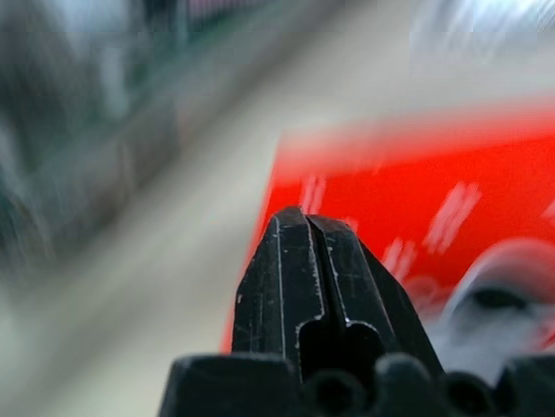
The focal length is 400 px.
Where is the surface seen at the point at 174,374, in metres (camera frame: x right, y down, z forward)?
(-0.015, 0.023, 0.056)

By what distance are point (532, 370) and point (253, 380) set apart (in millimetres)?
40

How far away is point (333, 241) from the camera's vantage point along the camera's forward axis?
78 millimetres

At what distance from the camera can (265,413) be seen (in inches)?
1.98

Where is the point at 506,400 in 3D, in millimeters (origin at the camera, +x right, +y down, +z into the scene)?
(33, 27, 56)

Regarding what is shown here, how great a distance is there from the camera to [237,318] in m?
0.07

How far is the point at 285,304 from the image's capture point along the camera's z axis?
65mm

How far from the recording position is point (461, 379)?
0.06 m

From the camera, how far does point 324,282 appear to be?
0.230 ft

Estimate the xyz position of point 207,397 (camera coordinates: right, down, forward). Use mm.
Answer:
(-9, 25, 51)

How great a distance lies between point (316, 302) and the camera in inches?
2.55

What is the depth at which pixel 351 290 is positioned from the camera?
6.8 cm

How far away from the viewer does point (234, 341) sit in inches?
2.71
